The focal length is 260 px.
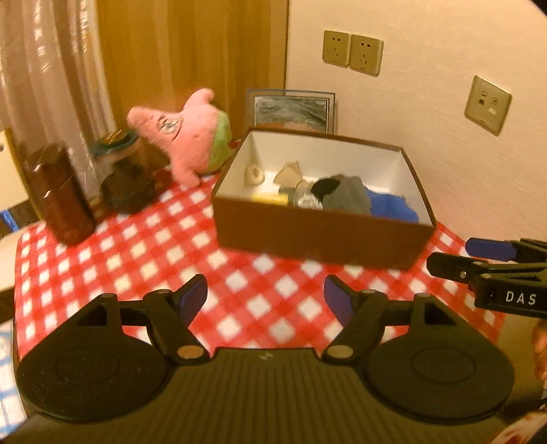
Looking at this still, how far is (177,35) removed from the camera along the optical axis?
0.430 m

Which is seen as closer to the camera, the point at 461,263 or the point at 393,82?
the point at 461,263

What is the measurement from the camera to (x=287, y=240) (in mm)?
385

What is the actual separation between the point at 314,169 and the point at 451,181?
312 millimetres

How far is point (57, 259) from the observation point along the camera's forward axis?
1.263ft

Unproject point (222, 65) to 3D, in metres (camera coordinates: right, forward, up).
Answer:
(-0.109, 0.546, 0.380)

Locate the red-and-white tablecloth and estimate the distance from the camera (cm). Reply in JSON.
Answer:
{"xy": [143, 245], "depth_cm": 43.2}

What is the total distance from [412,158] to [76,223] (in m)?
0.722

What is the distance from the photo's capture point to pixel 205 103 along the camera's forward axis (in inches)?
20.98

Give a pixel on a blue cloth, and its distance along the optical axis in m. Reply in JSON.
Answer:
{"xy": [390, 206], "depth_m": 0.422}

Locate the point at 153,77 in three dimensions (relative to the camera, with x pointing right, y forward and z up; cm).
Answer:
(-24.7, 45.9, 31.0)

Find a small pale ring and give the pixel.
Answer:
(255, 175)

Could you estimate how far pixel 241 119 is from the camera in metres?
0.683

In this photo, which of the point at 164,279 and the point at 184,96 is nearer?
the point at 164,279

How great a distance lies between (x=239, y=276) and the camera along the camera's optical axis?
1.290 ft

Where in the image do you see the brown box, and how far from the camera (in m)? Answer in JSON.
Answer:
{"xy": [321, 235], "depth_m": 0.365}

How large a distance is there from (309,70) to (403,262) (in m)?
0.545

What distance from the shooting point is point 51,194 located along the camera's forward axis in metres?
0.338

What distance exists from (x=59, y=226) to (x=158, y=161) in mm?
301

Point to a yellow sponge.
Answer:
(270, 197)

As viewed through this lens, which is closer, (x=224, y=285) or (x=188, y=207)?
(x=224, y=285)

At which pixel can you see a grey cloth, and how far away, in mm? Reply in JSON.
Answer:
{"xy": [348, 196], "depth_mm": 433}

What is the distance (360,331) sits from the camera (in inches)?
2.74
